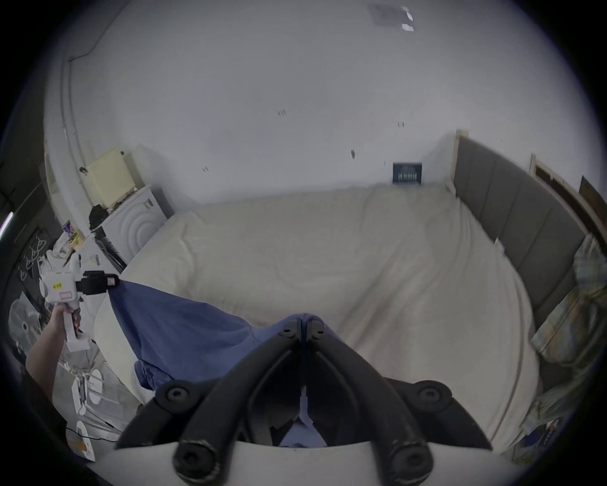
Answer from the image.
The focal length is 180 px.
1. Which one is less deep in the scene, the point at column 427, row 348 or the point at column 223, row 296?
point at column 427, row 348
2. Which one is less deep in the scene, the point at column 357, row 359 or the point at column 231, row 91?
point at column 357, row 359
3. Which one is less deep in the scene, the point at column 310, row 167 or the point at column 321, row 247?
point at column 321, row 247
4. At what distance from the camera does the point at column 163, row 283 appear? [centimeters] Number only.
62.3
